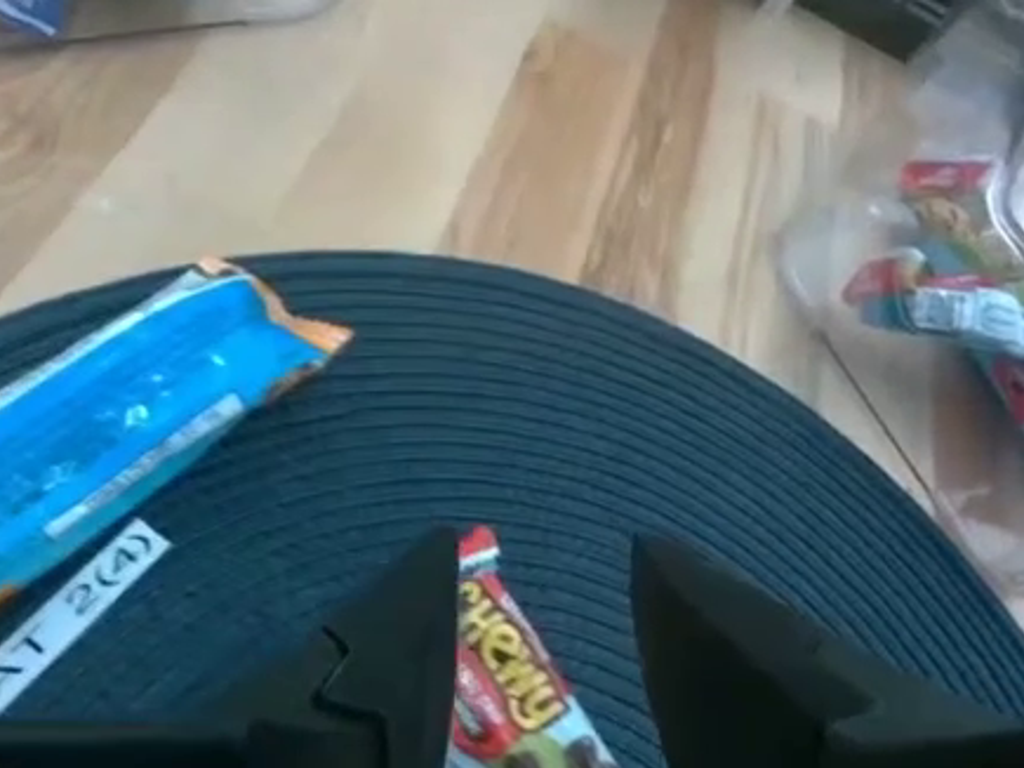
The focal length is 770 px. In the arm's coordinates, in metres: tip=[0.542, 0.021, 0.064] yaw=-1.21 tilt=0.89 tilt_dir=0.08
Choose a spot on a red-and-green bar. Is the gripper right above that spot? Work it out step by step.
Red-and-green bar: pixel (516, 693)
Spot straight below the gripper: (415, 659)
Offset right in the picture ≈ 0.017 m
Offset up in the picture ≈ -0.010 m
Picture right, in the arm's axes = (cos(yaw), sin(yaw)) = (cos(-1.21), sin(-1.21)) = (0.353, -0.936)
Picture up, in the arm's axes = (-sin(yaw), cos(yaw)) = (0.936, 0.353)
Move = offset right · picture right + offset up · picture up = 0.017 · (0.353, -0.936) + (-0.010) · (0.936, 0.353) = (-0.003, -0.019) m
Target = tip + move = (0.542, 0.021) + (-0.003, -0.019) = (0.539, 0.002) m
Distance to move = √((-0.003)² + (-0.019)²) = 0.019 m
Lined up (within 0.02 m)? 0.019 < 0.02, so yes
